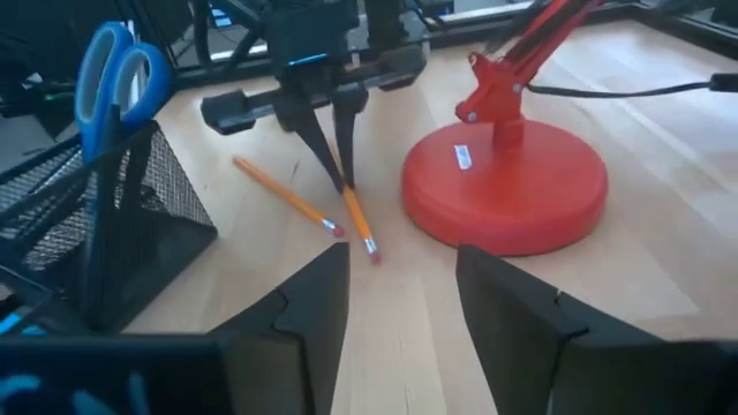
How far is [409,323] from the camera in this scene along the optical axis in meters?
0.212

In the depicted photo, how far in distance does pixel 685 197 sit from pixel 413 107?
26.4 cm

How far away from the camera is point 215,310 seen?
23.8cm

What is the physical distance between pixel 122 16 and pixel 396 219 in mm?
541

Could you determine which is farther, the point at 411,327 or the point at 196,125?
the point at 196,125

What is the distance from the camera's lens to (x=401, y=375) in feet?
0.620

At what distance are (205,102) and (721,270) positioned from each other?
349 mm

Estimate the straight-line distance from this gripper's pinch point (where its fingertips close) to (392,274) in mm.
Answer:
134

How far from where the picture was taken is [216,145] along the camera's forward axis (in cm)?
42.6

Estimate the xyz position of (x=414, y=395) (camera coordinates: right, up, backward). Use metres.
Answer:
(0.022, -0.089, -0.180)

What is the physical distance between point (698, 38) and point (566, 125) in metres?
0.265

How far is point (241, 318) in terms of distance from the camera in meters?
0.067

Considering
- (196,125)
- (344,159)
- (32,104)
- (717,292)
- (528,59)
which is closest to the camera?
(717,292)

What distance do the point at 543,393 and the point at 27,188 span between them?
28.9 centimetres

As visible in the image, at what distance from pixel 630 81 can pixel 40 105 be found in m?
0.837

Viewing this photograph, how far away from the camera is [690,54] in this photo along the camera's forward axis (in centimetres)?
44.4

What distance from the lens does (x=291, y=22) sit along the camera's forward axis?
9.96 inches

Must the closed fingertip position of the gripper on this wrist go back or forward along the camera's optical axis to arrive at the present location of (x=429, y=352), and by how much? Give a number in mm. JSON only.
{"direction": "forward", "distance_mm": 88}

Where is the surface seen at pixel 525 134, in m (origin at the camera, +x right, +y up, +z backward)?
(0.125, 0.060, -0.302)

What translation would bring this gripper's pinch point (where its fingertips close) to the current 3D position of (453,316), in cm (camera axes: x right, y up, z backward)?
(3.7, -4.1, -10.2)

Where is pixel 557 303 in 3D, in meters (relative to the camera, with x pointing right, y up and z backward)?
(0.036, -0.018, -0.071)

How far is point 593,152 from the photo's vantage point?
0.274m

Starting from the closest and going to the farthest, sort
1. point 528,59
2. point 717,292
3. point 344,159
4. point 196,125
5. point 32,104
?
point 717,292 → point 528,59 → point 344,159 → point 196,125 → point 32,104

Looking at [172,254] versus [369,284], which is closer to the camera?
[369,284]

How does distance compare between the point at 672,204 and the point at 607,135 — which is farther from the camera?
the point at 607,135

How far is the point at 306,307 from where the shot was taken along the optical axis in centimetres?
7.2

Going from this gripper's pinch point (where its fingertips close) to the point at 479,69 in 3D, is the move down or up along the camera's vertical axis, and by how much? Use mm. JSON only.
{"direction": "up", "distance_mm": 115}
